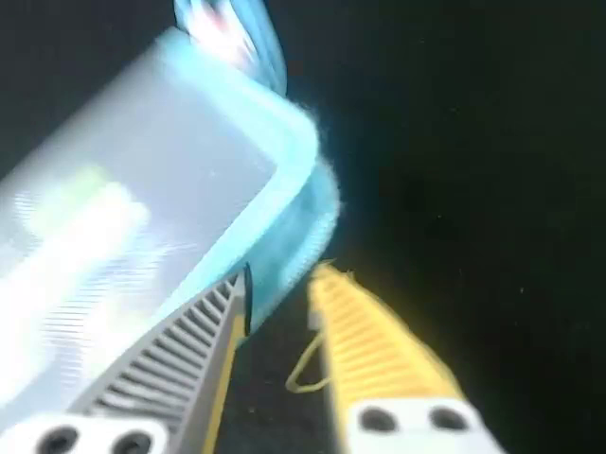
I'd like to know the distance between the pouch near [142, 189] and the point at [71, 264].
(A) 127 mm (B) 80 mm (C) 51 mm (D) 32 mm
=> (C)
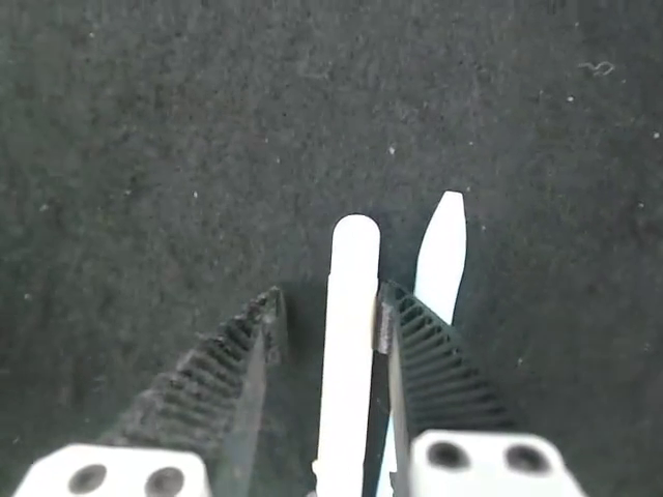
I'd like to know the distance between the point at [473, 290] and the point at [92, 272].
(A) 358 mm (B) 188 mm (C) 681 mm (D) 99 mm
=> (D)
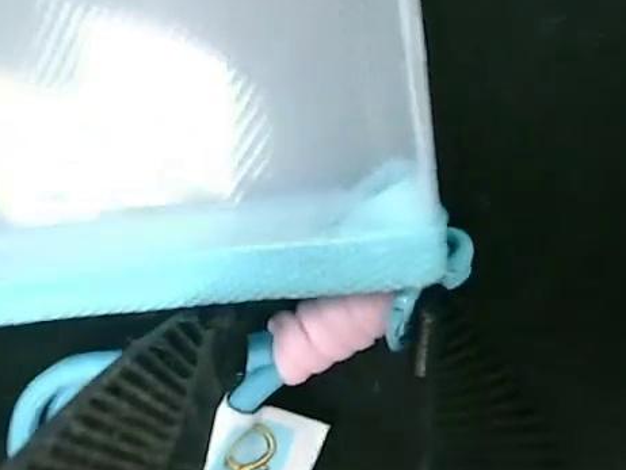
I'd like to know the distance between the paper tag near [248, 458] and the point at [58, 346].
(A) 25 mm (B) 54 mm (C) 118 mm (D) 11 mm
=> (B)
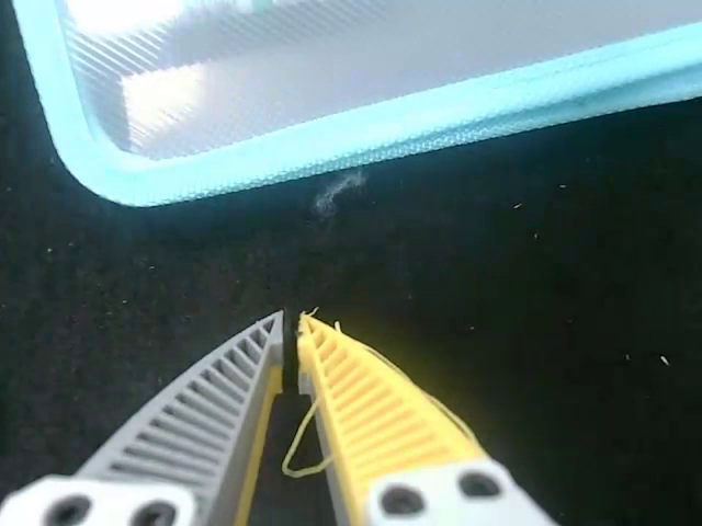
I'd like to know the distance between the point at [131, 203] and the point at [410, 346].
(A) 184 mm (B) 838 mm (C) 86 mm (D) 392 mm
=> (C)
